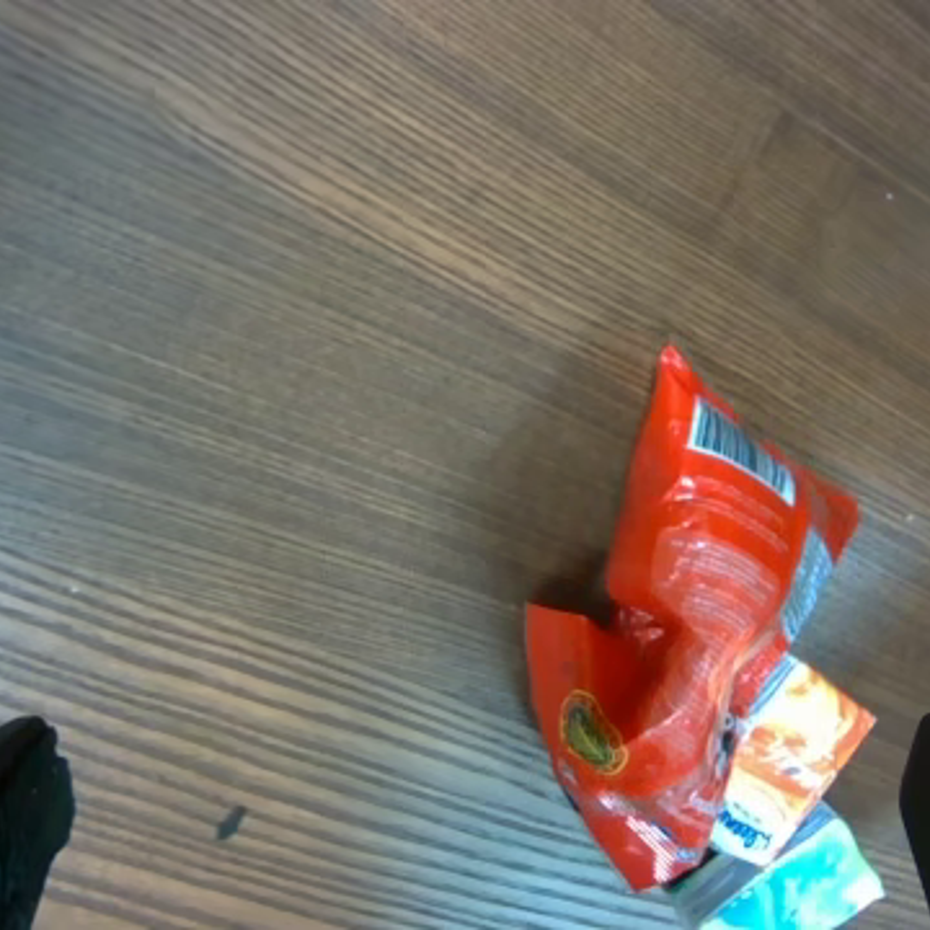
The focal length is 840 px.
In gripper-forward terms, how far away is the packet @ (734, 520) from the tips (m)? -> approximately 0.141m
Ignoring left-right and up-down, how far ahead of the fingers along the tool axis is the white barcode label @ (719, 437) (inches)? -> approximately 6.2in
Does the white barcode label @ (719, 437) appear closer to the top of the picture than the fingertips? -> yes
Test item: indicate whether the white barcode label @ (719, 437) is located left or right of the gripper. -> right
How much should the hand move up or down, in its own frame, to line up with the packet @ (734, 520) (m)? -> 0.049m down
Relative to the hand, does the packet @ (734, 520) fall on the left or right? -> right
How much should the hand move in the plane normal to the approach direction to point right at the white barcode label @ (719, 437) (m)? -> 0.069m to the right / 0.030m down
